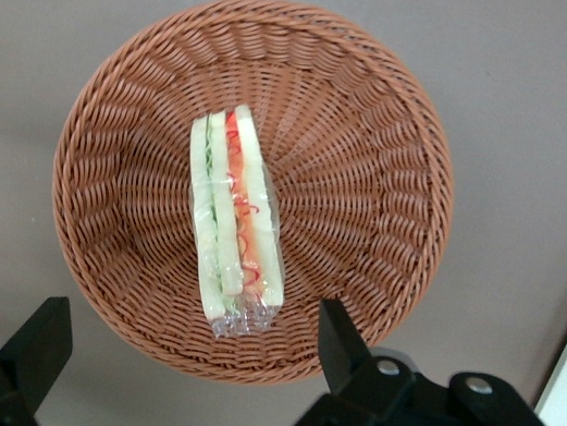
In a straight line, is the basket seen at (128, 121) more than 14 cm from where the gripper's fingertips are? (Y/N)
Y.
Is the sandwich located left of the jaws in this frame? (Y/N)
N.
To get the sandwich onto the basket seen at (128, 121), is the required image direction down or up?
Up.
